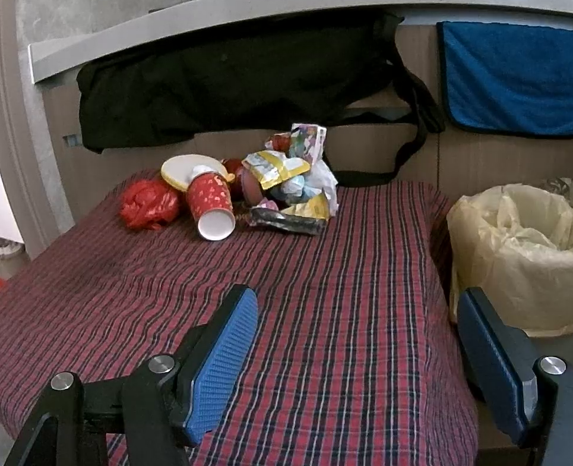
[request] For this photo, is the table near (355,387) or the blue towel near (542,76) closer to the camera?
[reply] the table
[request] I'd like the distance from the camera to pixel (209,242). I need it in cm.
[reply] 48 centimeters
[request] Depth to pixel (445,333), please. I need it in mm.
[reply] 357 millimeters
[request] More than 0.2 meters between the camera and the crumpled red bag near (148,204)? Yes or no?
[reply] yes
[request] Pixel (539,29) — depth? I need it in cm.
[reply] 37 centimeters
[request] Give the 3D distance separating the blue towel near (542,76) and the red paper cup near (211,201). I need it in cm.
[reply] 51 centimeters
